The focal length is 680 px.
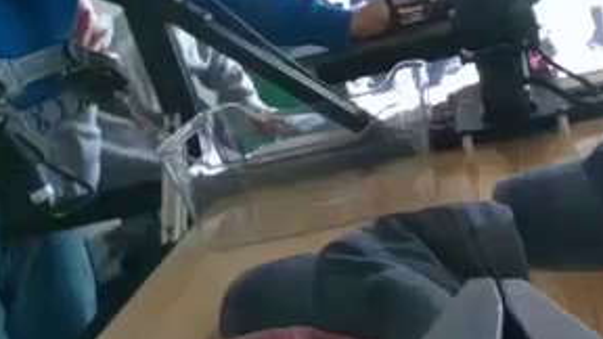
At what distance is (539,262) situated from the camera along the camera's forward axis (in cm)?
45.6

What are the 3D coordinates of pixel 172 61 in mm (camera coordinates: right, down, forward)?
(-136, -118, 791)

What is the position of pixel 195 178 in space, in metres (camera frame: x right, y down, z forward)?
(-0.113, 0.011, 0.799)

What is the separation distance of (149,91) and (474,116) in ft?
1.25

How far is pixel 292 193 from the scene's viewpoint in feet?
2.50

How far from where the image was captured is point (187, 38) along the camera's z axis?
804 mm

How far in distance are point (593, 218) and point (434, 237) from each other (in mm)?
119

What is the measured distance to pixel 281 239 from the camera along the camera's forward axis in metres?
0.65

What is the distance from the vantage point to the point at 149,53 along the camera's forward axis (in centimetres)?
79.1

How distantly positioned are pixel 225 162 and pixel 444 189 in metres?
0.28

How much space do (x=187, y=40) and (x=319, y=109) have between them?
0.545 ft

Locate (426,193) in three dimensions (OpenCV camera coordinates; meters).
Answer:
(0.121, 0.023, 0.645)

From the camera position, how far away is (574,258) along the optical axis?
44.0 cm

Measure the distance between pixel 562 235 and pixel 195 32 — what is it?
48.0cm

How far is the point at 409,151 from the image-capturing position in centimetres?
77.1

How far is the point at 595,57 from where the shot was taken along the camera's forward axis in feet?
2.55

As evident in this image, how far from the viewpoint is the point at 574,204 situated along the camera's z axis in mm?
449
